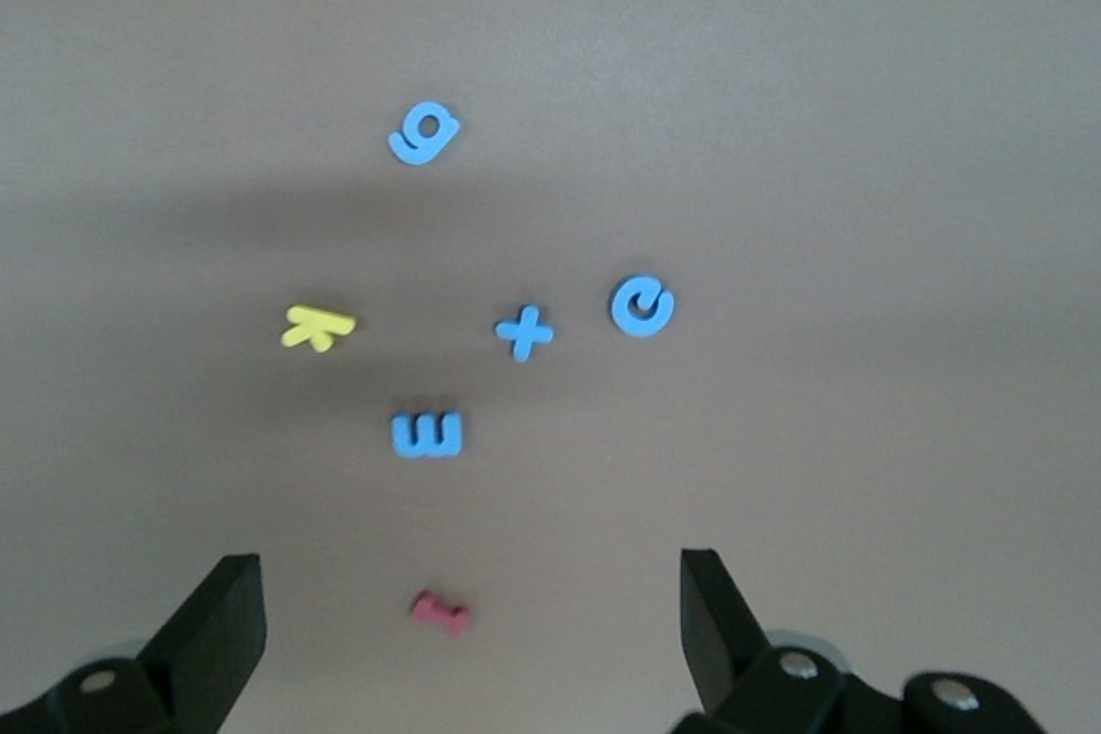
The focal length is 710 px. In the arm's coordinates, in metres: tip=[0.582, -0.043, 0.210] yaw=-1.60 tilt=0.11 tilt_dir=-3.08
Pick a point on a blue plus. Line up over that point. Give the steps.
Blue plus: at (527, 333)
Going straight down, the gripper lands at: (489, 328)
Gap right in the picture ~ 0.020 m
Gap up in the picture ~ 0.000 m
Picture right, in the arm's axes = (cos(yaw), sin(yaw)) = (cos(-1.60), sin(-1.60)) = (-0.029, -1.000)
Picture up, in the arm's axes = (-sin(yaw), cos(yaw)) = (1.000, -0.029)
Move = gap right * picture right + gap up * picture up = 0.020 * (-0.029, -1.000) + 0.000 * (1.000, -0.029) = (-0.001, -0.020) m
Target = tip + move = (0.582, -0.043) + (-0.001, -0.020) = (0.581, -0.063) m
Distance to move = sqrt((-0.001)**2 + (-0.020)**2) = 0.02002 m
Already lined up (within 0.02 m)? 0.02002 >= 0.02, so no
